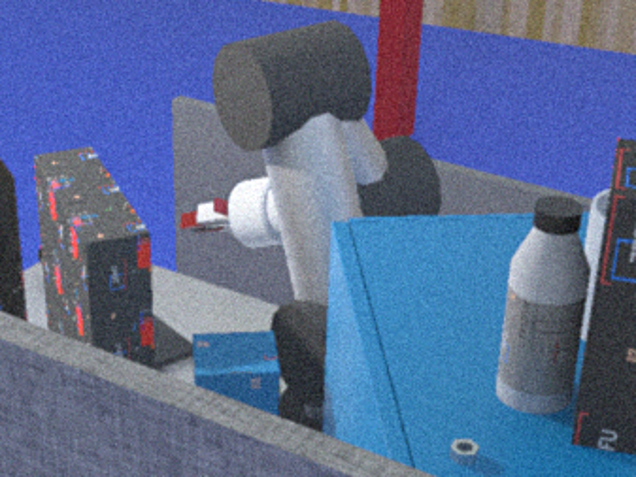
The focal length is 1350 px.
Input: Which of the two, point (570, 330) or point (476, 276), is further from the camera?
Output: point (476, 276)
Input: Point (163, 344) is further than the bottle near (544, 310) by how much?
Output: 0.676 meters
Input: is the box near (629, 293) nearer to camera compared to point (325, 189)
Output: yes
